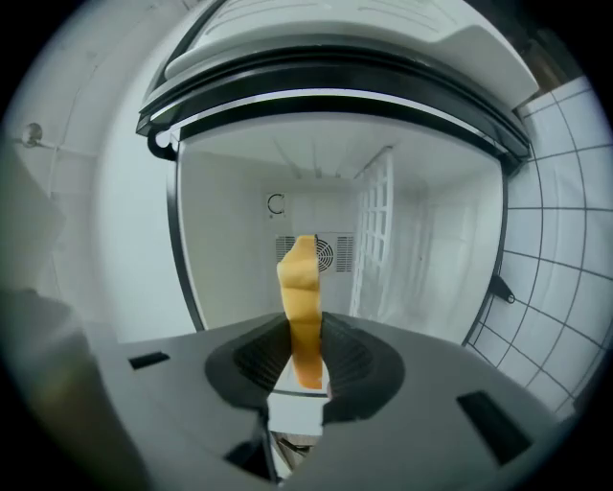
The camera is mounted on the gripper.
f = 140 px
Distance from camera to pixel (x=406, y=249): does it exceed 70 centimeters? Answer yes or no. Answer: no
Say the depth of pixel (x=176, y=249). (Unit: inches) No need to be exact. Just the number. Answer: 5
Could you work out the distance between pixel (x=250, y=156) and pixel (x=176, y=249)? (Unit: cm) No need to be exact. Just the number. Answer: 15
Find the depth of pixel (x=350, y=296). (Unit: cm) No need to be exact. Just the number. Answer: 35
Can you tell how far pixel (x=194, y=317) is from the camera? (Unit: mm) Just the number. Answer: 159
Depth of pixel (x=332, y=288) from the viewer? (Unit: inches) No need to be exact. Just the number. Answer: 14
